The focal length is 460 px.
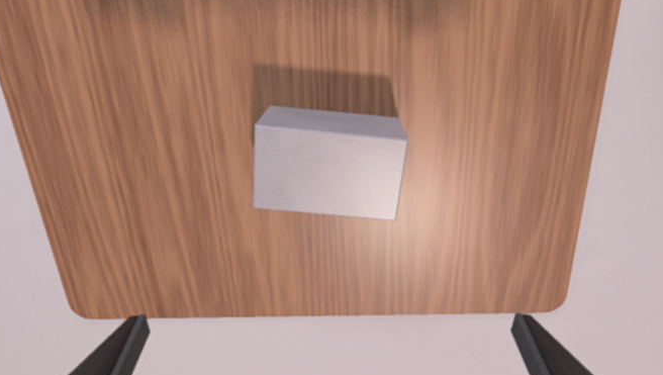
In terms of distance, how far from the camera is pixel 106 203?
0.786ft

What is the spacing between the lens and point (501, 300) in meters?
0.253

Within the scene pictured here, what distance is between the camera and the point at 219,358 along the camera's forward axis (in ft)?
0.907

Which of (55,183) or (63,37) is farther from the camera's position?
(55,183)

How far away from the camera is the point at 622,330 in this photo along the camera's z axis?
10.20 inches

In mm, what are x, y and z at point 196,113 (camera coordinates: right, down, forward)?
(-64, -35, 220)

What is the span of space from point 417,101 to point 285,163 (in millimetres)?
72

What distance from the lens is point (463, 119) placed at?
21.7cm

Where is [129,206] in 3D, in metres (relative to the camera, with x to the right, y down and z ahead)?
(-0.105, 0.010, 0.240)

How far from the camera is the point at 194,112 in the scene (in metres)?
0.220

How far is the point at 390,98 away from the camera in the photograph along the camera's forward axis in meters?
0.215

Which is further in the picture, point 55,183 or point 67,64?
point 55,183

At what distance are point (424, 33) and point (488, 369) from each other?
7.76 inches

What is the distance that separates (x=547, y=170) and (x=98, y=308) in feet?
0.838

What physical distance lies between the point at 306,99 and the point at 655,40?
0.157 metres

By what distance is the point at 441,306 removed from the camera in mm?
256
